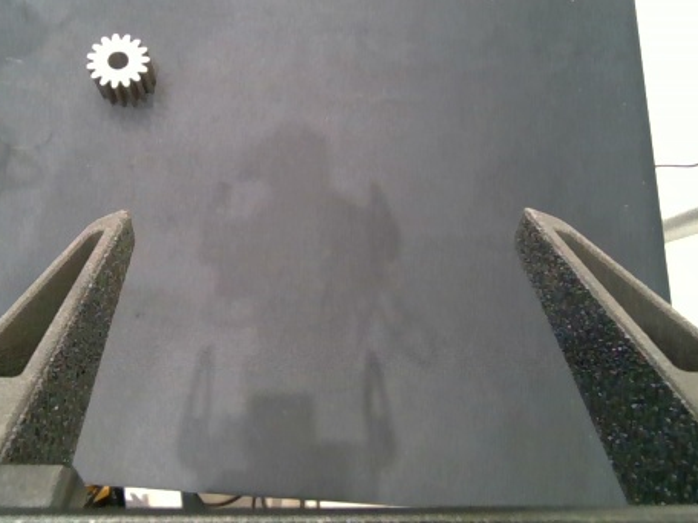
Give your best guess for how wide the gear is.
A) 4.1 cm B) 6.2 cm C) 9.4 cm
A
